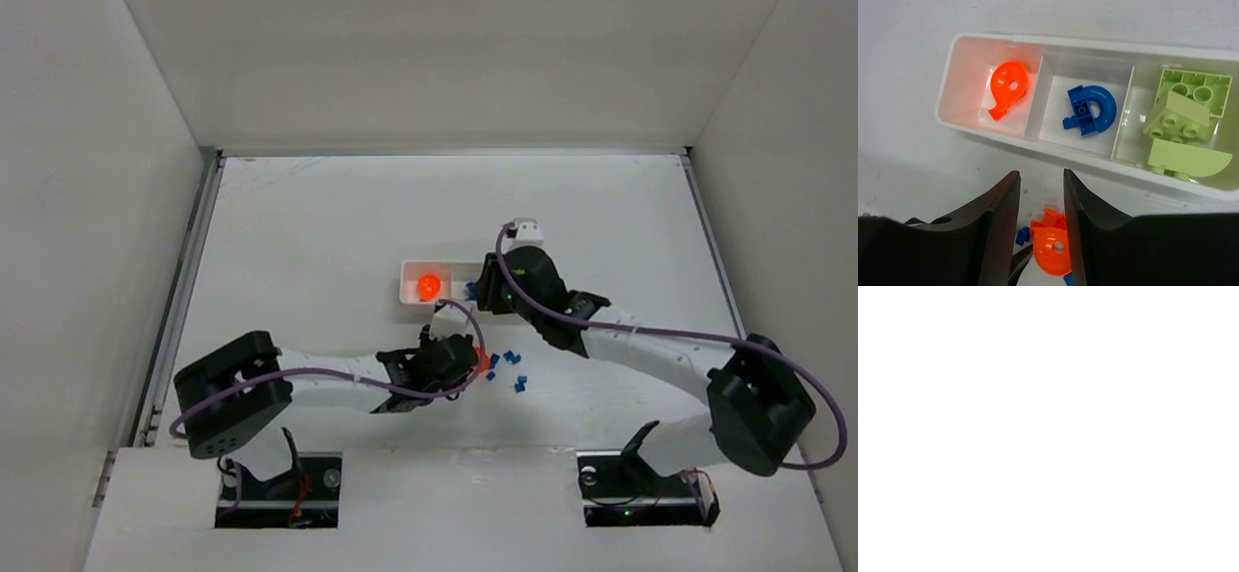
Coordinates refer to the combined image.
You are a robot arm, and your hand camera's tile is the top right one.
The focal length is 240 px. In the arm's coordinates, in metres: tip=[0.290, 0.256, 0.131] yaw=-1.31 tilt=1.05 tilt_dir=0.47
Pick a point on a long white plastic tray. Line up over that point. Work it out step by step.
Long white plastic tray: pixel (1066, 153)
Spot straight below the gripper: (1080, 175)
Gap right in the image ≈ 0.005 m (measured in the arm's xy plane; from this camera angle, the point appears left of the landing spot)
Gap up in the image ≈ 0.017 m
Image right, in the arm's axes = (cos(yaw), sin(yaw)) = (cos(-1.31), sin(-1.31)) = (0.258, -0.966)
Image up, in the arm's axes = (-sin(yaw), cos(yaw)) = (0.966, 0.258)
Move = gap right × image right + gap up × image up = 0.005 × (0.258, -0.966) + 0.017 × (0.966, 0.258) = (0.018, 0.000) m
New position = tip + move = (0.290, 0.256) + (0.018, 0.000) = (0.308, 0.256) m
Distance to move = √(0.018² + 0.000²) = 0.018 m
Lined up to begin with (within 0.02 m)? 0.018 < 0.02, so yes
